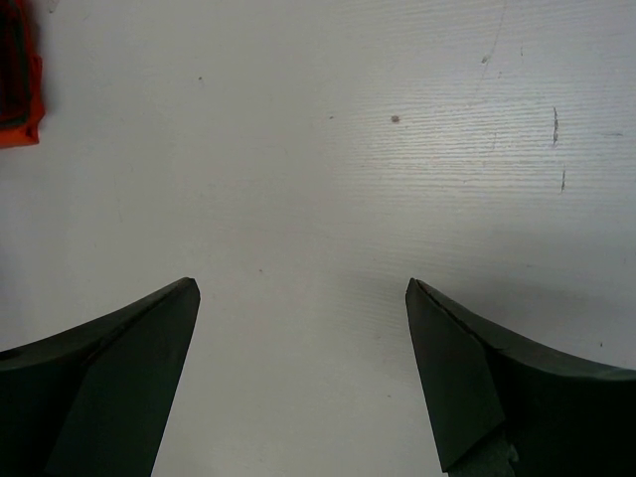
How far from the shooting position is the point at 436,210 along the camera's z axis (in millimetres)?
299

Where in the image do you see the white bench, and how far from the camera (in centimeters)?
(397,199), 31.2 centimeters

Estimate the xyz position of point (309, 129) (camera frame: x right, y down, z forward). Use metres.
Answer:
(-0.008, -0.100, 0.340)

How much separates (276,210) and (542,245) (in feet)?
0.721

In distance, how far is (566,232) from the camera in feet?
0.860

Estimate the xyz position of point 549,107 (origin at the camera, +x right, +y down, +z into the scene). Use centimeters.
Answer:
(15.5, -9.2, 25.8)

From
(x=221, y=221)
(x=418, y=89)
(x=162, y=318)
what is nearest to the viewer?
(x=162, y=318)

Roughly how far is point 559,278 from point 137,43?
1.524ft

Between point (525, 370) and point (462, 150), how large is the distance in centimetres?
24.7

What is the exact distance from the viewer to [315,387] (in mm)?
370

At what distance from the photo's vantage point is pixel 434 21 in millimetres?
284

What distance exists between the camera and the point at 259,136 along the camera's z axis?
36.4cm

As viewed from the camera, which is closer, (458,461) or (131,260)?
(458,461)

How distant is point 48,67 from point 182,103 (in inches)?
9.48

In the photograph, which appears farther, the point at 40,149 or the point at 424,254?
the point at 40,149

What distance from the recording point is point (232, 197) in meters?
0.387

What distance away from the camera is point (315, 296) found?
35.7cm

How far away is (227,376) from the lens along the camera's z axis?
0.420 m
